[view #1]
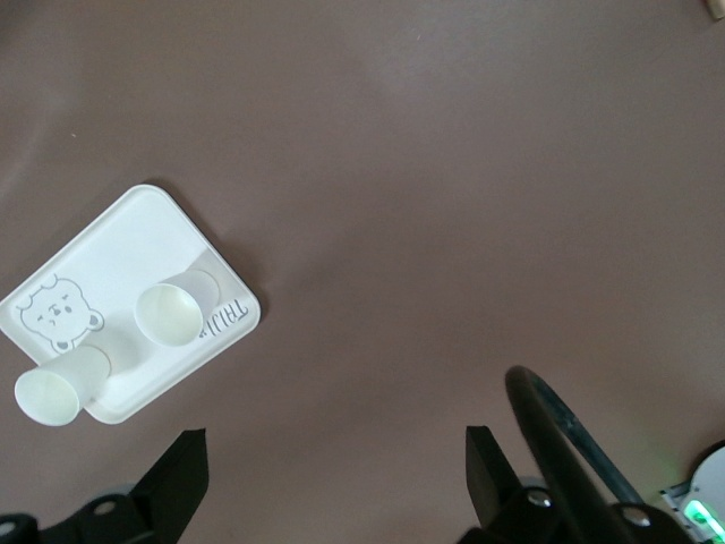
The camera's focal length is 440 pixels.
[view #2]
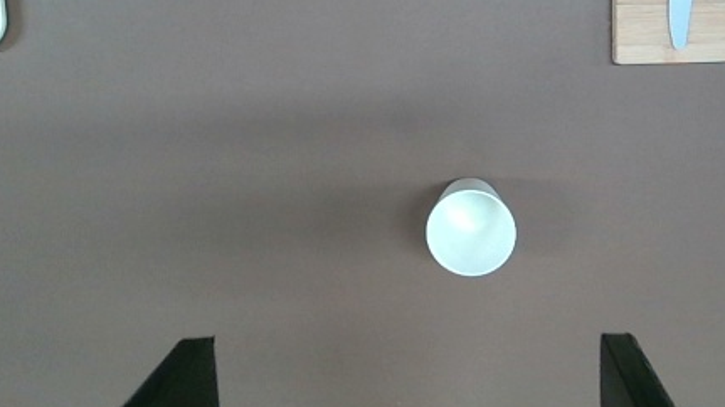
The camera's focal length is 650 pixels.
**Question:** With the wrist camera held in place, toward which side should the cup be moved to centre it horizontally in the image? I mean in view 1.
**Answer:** Right

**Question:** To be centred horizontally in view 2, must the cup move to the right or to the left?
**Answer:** Left

